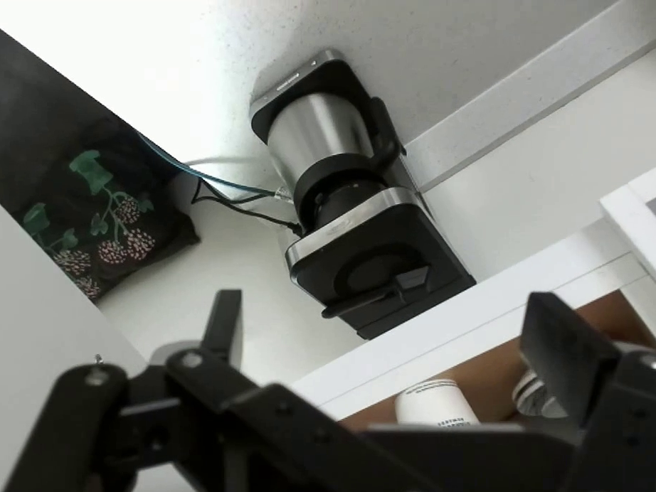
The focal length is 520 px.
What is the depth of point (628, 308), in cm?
35.3
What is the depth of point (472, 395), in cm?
42.6
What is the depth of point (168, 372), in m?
0.112
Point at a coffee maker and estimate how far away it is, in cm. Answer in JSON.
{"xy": [374, 264], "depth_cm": 63.8}
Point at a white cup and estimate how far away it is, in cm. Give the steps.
Position in the image: (431, 404)
Edges: (395, 403), (467, 403)
Apparent size = 467 − 395 = 72 px
True size ≈ 5.2 cm
Distance = focal length × true size ÷ apparent size = 520 × 5.2 ÷ 72 = 37.6 cm
